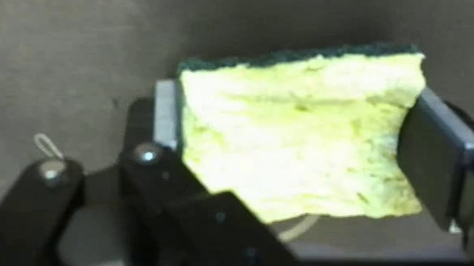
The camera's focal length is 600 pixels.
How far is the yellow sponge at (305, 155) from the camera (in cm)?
16.8
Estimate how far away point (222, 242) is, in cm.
9.1
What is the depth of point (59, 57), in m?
0.173
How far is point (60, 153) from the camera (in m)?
0.188
